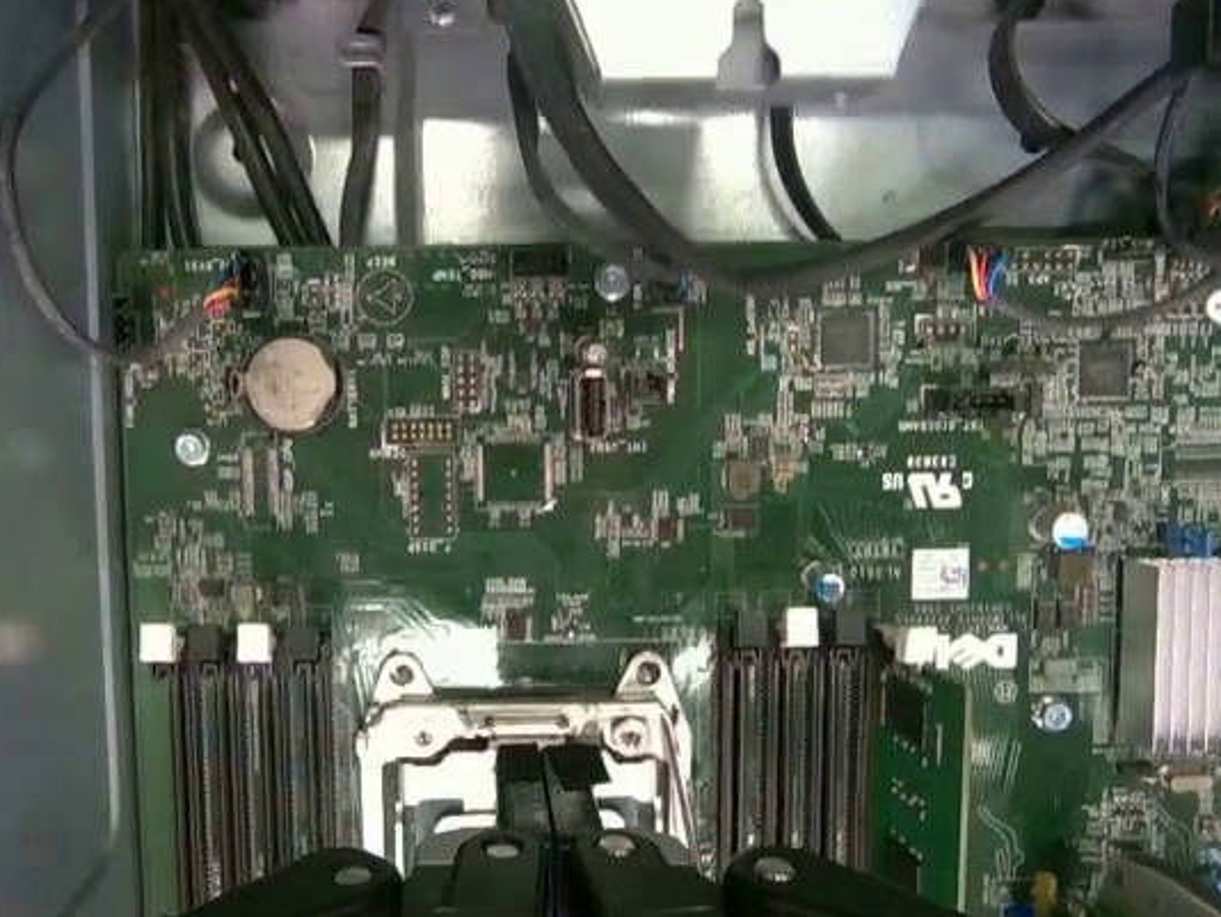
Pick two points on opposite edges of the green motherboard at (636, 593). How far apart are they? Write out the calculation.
True size: about 22.8 cm
Edge pixels: (129, 591), (1154, 597)
Size in pixels = sqrt((1154 - 129)^2 + (597 - 591)^2) = 1025 px
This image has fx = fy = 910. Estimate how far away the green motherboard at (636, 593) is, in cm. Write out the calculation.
Distance = focal length * true size / size in pixels = 910 * 22.8 / 1025 = 20.2 cm
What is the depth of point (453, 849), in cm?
11.4
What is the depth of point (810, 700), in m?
0.20
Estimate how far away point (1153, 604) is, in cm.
19.4
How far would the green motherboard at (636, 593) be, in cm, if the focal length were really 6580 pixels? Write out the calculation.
Distance = focal length * true size / size in pixels = 6580 * 22.8 / 1025 = 146.4 cm
